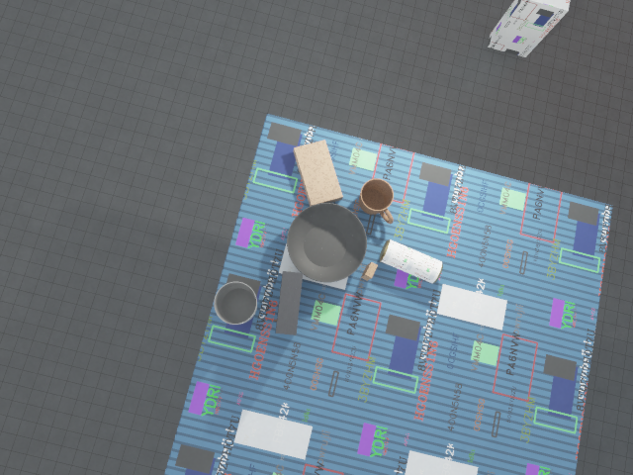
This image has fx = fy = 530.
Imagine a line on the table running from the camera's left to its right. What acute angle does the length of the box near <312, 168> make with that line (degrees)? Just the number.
73
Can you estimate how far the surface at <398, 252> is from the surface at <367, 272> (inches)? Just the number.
3.2
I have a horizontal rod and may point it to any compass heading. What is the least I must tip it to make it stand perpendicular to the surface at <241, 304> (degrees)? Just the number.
90
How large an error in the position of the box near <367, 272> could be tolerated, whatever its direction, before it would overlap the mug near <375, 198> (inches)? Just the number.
4.0
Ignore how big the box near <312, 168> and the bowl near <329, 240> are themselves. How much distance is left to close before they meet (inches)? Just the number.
0.3
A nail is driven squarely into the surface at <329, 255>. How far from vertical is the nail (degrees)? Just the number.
0
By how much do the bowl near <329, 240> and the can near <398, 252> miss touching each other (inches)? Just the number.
1.5
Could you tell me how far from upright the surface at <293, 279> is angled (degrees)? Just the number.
90
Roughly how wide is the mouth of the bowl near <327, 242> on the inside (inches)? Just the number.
6.8
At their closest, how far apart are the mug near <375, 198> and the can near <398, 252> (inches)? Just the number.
1.4
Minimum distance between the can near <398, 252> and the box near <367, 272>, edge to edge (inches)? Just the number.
0.7
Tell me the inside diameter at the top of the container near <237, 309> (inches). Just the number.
3.2
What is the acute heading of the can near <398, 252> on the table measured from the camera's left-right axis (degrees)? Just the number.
23
